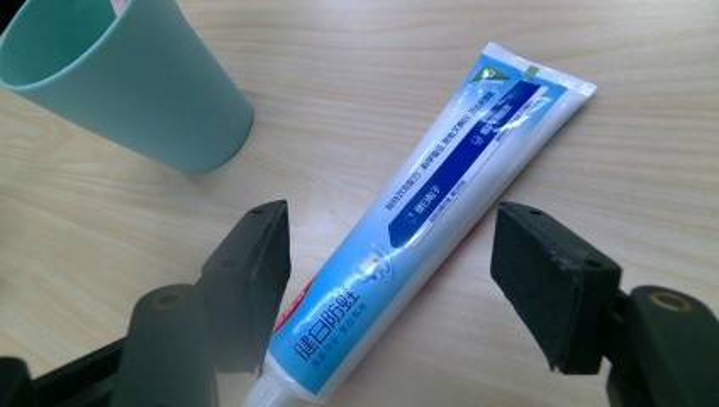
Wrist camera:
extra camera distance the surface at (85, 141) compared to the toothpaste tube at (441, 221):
144 mm
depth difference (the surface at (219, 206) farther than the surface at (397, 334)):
60 mm
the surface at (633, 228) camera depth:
154 mm
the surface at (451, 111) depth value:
177 mm
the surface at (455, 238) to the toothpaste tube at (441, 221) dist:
11 mm
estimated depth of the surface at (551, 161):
174 mm
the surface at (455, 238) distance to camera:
158 mm
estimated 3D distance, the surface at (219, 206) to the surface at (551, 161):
186 mm
